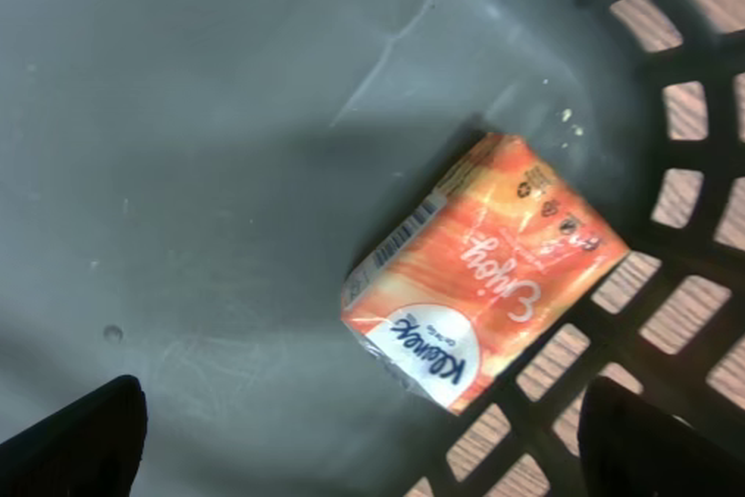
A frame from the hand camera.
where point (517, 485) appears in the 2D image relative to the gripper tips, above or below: below
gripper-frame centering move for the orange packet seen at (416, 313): right by 2.1 cm and down by 2.1 cm
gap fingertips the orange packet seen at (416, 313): 6.7 cm
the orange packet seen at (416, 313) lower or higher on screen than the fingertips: higher
